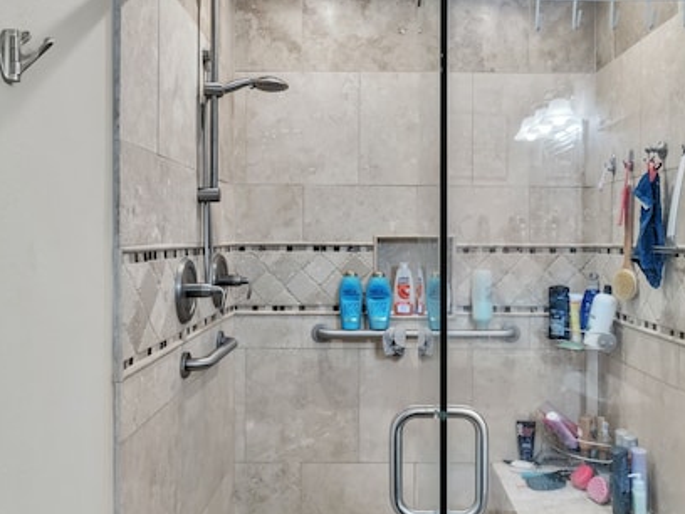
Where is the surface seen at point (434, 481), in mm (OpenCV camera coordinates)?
(217, 529, 1341)

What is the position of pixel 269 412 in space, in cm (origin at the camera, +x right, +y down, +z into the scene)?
(-30, 65, 240)

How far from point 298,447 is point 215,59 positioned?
5.07 feet

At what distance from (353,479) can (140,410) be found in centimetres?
120

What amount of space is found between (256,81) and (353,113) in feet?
1.58

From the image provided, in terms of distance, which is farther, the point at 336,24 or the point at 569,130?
the point at 336,24

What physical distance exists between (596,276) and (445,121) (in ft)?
2.30

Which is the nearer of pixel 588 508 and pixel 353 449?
pixel 588 508

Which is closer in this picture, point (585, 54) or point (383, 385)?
point (585, 54)

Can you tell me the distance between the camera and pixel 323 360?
2.40 m

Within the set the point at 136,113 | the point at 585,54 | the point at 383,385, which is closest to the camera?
the point at 136,113

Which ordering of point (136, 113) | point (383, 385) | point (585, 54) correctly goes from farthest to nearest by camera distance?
point (383, 385) → point (585, 54) → point (136, 113)

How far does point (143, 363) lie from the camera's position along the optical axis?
1461 millimetres

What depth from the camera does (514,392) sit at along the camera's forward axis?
177 centimetres

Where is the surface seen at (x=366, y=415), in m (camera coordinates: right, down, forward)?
(0.10, 0.66, 2.38)

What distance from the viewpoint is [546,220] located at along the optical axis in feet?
5.89

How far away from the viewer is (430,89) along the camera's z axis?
65.5 inches

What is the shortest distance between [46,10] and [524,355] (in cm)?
150

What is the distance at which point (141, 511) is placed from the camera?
1461mm

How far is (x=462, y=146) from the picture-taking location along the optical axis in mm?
1738

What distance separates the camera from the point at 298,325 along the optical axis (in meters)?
2.42

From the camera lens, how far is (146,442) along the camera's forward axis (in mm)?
1498

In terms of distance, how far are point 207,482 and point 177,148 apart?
116 centimetres
